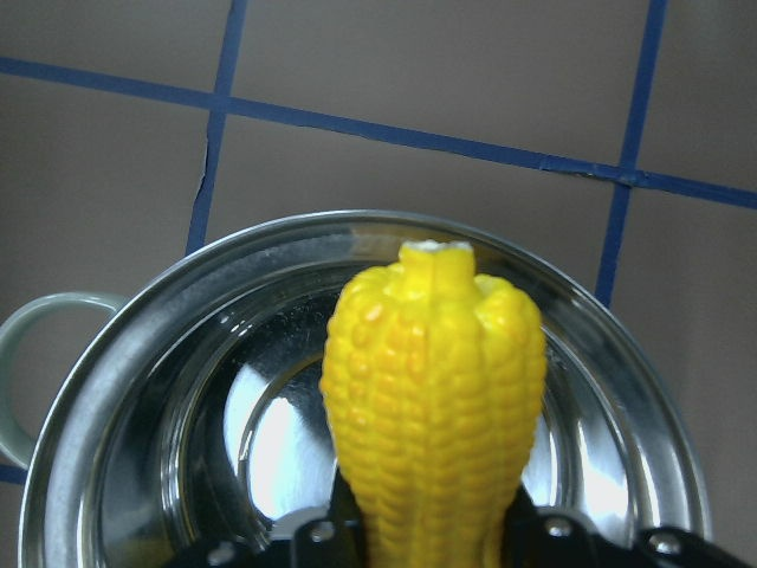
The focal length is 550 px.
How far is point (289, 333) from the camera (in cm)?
27.1
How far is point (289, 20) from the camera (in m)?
0.321
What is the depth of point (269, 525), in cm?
28.3
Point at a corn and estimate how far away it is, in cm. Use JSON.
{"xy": [434, 361], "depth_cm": 11.4}
